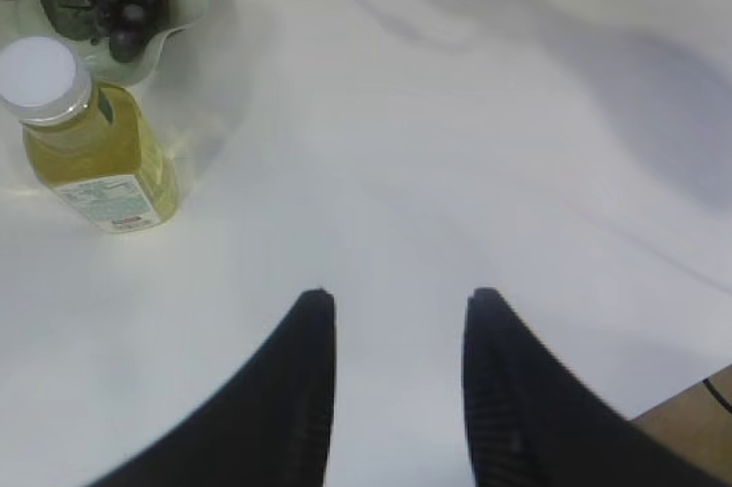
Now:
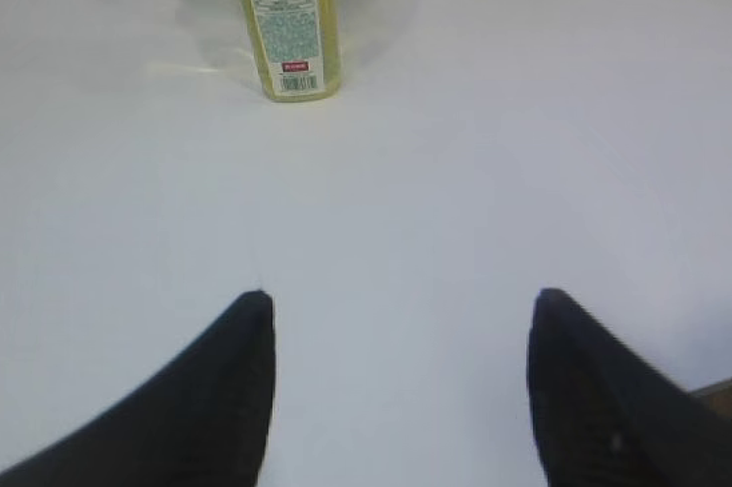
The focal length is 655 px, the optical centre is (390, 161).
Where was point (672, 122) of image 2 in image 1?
[490, 225]
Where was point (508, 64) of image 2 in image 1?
[345, 163]
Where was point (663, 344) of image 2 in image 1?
[467, 464]
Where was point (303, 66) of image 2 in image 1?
[135, 218]
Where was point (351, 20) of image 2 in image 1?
[180, 107]
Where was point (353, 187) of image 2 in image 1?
[202, 335]
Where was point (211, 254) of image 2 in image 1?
[71, 431]
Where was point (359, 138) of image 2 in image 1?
[203, 273]
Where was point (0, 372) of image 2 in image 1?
out of view
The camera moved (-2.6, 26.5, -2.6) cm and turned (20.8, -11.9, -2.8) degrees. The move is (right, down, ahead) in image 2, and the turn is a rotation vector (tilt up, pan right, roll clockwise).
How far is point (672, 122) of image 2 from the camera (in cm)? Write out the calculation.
Match in image 1: (490, 225)
Lens distortion: small
Corrected for the turn = (490, 225) rotated by (-20.8, 11.9, 2.8) degrees = (648, 509)
Shift in y = 509 - 122 = 387 px
Pixels from centre = 509 - 161 = 348 px
Depth = (focal length × move down - pixels from centre × move ahead) / shift = (655 × 26.5 - 348 × (-2.6)) / 387 = (17357.5 - (-904.8)) / 387 = 18262.3 / 387 = 47.2 cm
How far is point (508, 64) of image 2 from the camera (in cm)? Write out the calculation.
Match in image 1: (345, 163)
Lens distortion: small
Corrected for the turn = (345, 163) rotated by (-20.8, 11.9, 2.8) degrees = (479, 415)
Shift in y = 415 - 64 = 351 px
Pixels from centre = 415 - 161 = 254 px
Depth = (focal length × move down - pixels from centre × move ahead) / shift = (655 × 26.5 - 254 × (-2.6)) / 351 = (17357.5 - (-660.4)) / 351 = 18017.9 / 351 = 51.3 cm
